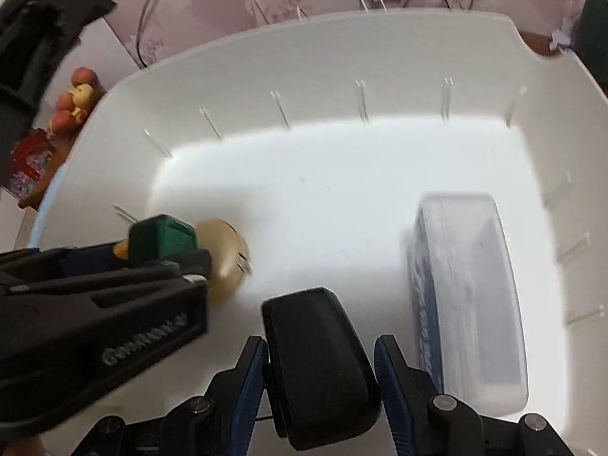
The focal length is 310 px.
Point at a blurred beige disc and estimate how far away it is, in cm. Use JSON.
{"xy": [226, 260], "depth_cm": 17.5}
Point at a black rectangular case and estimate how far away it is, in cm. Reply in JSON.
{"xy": [317, 361], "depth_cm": 10.0}
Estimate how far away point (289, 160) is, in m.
0.210
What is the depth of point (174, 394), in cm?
16.8
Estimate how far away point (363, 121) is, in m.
0.207
